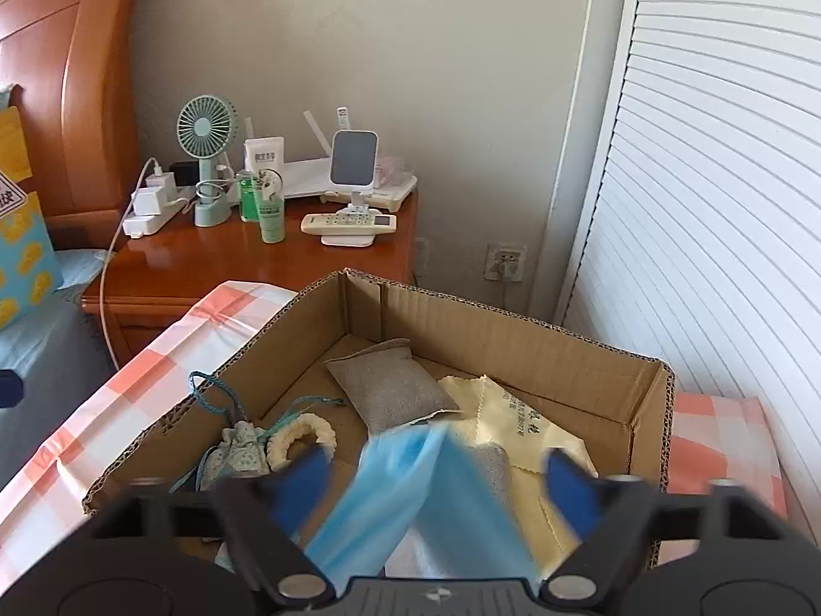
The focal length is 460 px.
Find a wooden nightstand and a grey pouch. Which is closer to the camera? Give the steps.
Wooden nightstand: at (269, 265), depth: about 57.4 cm
Grey pouch: at (389, 385), depth: about 30.9 cm
Compare the depths: 30.9 < 57.4
Closer to the camera: grey pouch
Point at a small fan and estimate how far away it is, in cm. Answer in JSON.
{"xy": [206, 123], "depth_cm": 57.6}
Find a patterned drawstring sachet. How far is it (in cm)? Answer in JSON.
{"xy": [239, 449], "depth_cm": 24.4}
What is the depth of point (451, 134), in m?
0.79
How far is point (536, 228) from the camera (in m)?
0.92
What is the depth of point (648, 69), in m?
0.55
